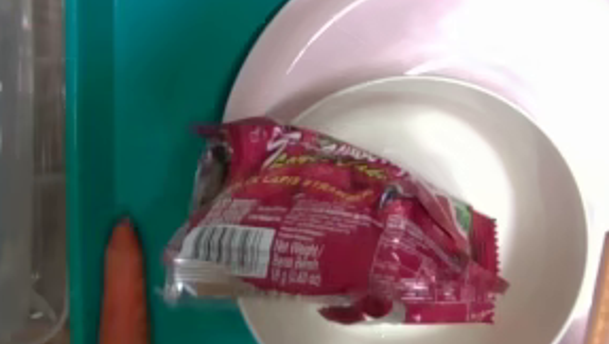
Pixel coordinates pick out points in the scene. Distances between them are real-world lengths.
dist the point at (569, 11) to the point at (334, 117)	96 millimetres
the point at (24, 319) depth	279 millimetres
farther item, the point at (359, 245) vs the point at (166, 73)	the point at (166, 73)
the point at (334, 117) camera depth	259 millimetres
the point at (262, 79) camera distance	258 millimetres
